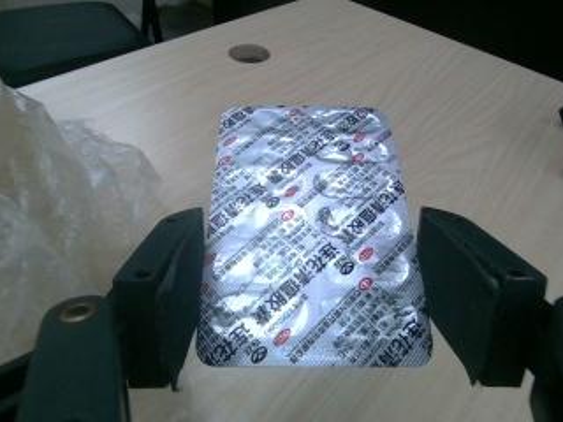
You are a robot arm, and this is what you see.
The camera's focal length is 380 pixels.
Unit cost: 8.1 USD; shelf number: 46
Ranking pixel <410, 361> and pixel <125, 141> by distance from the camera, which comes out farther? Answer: Pixel <125, 141>.
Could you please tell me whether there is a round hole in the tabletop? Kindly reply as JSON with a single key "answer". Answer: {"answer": "yes"}
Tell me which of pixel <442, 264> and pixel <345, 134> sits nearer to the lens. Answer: Pixel <442, 264>.
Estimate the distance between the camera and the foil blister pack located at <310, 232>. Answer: 3.9 inches.
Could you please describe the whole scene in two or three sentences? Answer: A silvery foil pack printed with dark characters and small red ovals is positioned between two black gripper jaws, above a light wood-grain table. Crumpled translucent plastic is on the left, and a round hole can be seen in the tabletop. Part of a dark seat is visible in the upper left corner.
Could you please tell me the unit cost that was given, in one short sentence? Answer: The unit cost is 8.1 USD.
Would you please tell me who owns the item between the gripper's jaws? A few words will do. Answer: Sorry, the photo can't show that.
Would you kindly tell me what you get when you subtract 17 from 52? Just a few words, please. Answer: It is 35.
